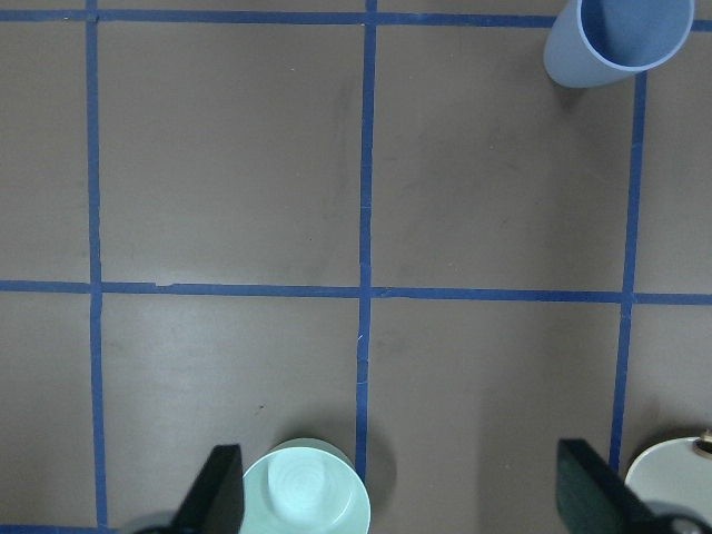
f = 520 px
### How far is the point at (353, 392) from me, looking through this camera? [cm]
~47.7 cm.

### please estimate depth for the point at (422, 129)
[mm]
~452 mm.

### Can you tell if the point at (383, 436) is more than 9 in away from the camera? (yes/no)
Yes.

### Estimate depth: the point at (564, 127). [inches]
~17.7 in.

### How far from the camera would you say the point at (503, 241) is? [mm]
~461 mm.

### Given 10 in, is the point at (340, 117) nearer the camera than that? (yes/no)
No.

